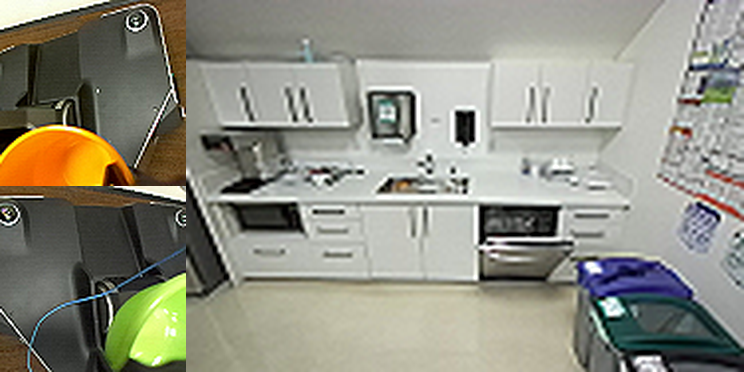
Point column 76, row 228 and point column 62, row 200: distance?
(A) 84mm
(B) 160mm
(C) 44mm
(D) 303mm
(A) 84mm
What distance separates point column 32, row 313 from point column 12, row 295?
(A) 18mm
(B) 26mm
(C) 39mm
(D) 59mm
(D) 59mm
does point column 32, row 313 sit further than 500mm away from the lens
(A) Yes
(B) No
(B) No
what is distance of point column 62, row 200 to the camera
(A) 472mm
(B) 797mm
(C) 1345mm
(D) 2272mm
(A) 472mm
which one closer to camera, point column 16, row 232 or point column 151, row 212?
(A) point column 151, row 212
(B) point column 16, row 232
(B) point column 16, row 232
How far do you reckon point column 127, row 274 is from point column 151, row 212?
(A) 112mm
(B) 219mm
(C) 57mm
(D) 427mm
(B) 219mm
